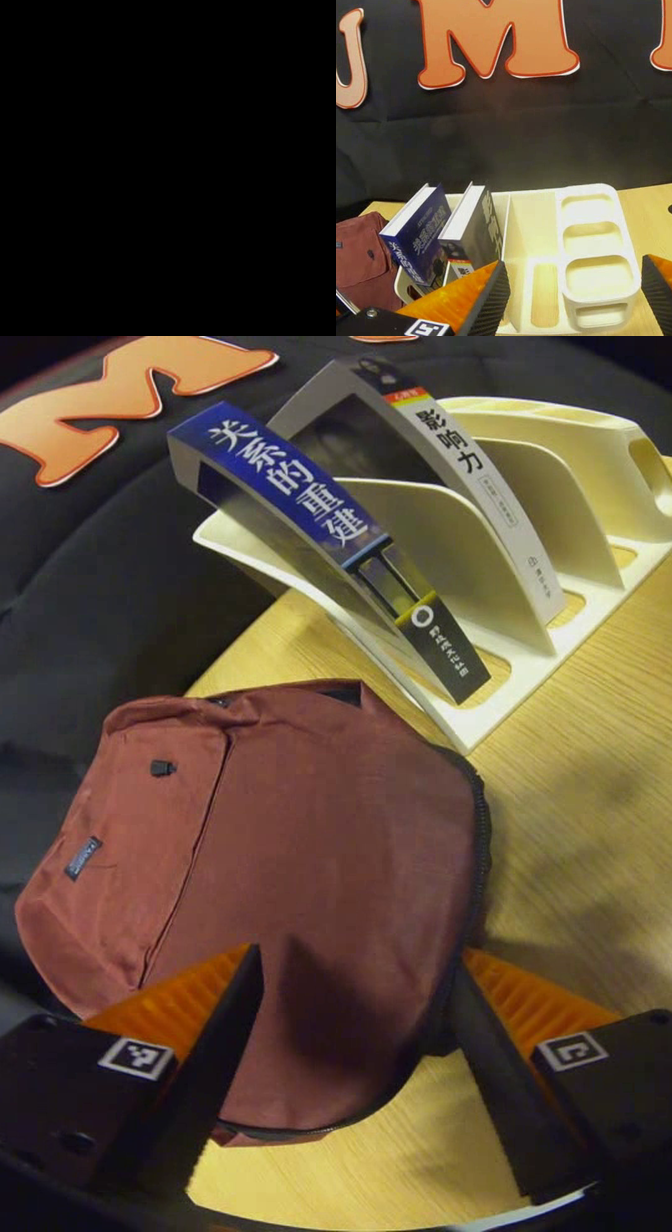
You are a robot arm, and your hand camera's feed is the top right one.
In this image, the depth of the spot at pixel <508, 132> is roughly 62 centimetres.
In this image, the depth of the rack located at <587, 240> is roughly 37 centimetres.
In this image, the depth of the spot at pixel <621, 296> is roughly 27 centimetres.
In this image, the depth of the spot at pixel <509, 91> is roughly 55 centimetres.
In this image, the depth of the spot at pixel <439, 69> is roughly 55 centimetres.
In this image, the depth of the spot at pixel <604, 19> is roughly 42 centimetres.
